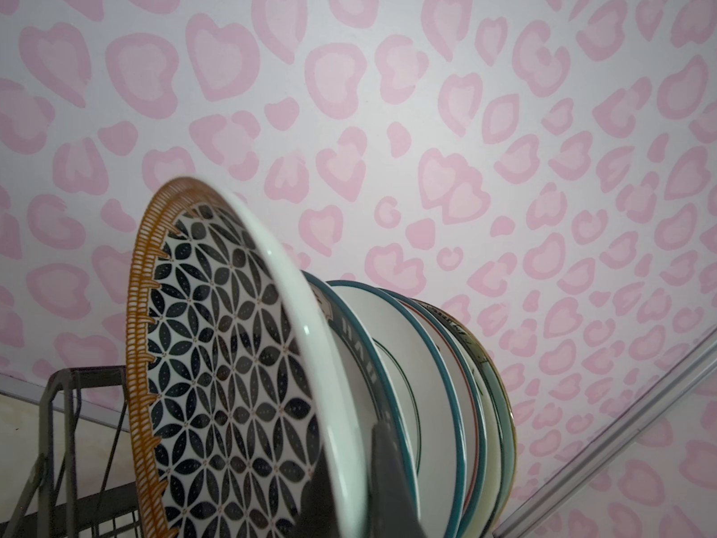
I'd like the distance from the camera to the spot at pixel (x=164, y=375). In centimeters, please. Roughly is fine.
19 cm.
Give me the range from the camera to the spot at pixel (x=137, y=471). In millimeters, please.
182 mm.
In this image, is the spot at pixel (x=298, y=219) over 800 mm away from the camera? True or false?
False.
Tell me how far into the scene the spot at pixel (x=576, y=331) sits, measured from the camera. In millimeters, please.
534 mm.
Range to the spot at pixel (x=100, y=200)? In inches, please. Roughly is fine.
13 in.
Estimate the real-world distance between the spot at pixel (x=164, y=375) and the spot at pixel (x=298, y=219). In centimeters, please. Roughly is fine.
24 cm.
